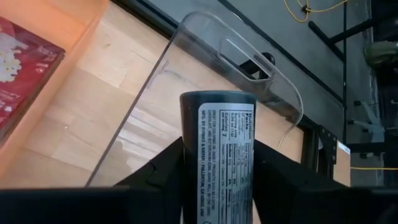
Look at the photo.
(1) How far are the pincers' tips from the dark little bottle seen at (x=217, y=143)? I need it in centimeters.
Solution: From the fingertips, the distance to the dark little bottle seen at (x=217, y=143) comes to 3.5 cm.
